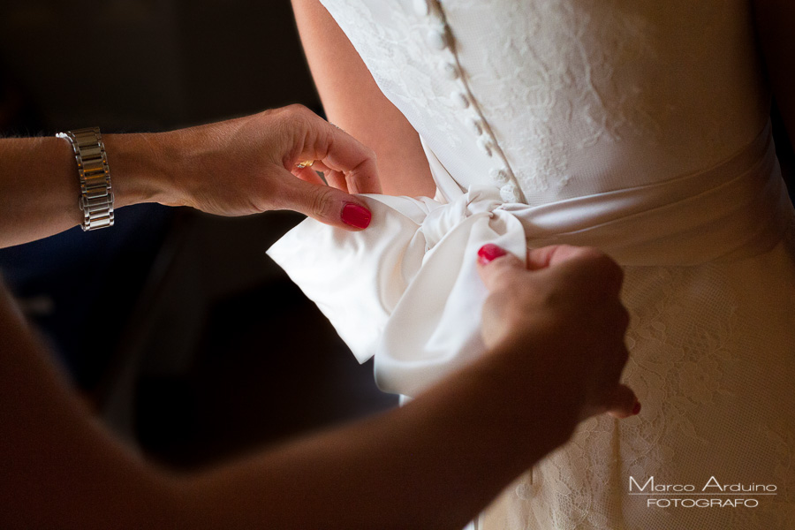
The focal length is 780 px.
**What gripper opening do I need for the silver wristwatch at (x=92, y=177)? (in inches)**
0.7in or so.

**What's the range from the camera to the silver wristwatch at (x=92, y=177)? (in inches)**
The depth is 18.7in.

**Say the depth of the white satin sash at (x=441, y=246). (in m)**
The white satin sash at (x=441, y=246) sits about 0.427m away.

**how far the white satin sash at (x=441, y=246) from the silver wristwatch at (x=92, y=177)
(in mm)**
I get 218mm.

